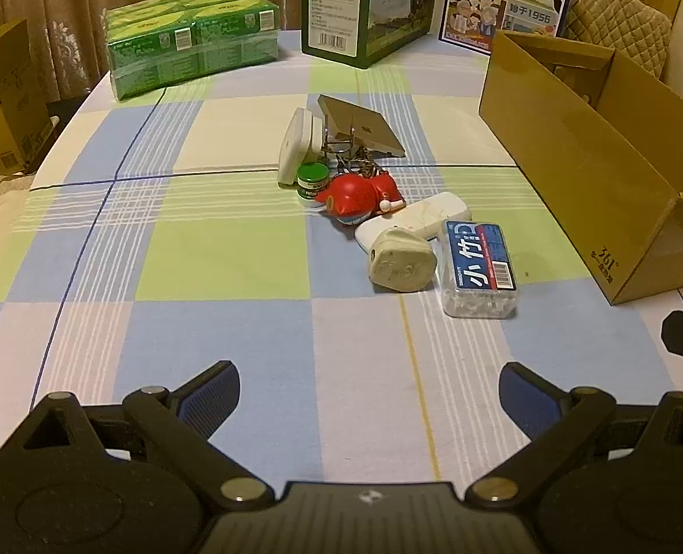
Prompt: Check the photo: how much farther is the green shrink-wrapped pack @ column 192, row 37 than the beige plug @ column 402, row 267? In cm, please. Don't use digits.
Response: Twenty centimetres

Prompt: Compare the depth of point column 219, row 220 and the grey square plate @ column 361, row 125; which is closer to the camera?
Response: Point column 219, row 220

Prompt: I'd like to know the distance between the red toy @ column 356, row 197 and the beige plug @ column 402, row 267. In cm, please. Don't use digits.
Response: Eight centimetres

